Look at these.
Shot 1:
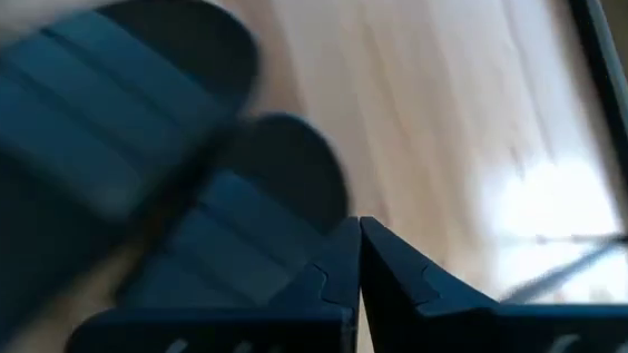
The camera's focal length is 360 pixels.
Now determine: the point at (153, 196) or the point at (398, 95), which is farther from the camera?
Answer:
The point at (398, 95).
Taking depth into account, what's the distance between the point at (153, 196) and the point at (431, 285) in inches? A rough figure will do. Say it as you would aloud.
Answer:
Six inches.
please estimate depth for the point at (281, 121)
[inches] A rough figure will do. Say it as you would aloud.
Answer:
Eight inches.
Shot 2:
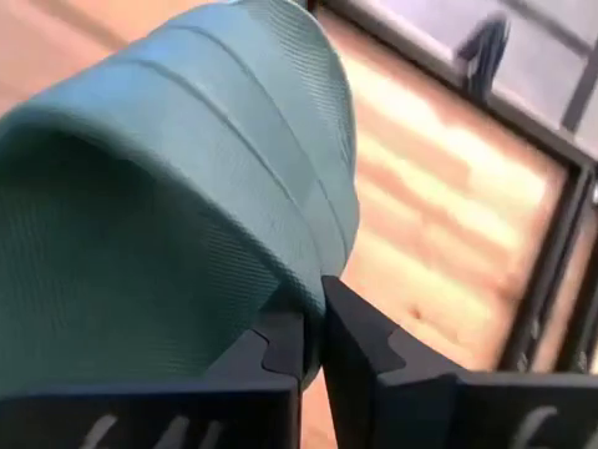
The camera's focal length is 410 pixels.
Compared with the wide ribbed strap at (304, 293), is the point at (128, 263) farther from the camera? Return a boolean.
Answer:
True
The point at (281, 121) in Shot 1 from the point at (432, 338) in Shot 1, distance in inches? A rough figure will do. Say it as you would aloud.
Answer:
Seven inches.
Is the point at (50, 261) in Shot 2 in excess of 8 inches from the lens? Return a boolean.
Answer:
False
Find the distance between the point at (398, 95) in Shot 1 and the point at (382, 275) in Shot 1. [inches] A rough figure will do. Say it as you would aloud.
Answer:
Nine inches.
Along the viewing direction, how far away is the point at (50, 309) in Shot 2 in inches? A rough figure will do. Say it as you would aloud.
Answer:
Five inches.
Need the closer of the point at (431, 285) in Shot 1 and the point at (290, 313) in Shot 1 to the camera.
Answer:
The point at (290, 313) in Shot 1.
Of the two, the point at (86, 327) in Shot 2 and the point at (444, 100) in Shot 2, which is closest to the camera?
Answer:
The point at (86, 327) in Shot 2.
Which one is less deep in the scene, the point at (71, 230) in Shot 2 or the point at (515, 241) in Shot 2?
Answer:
The point at (71, 230) in Shot 2.
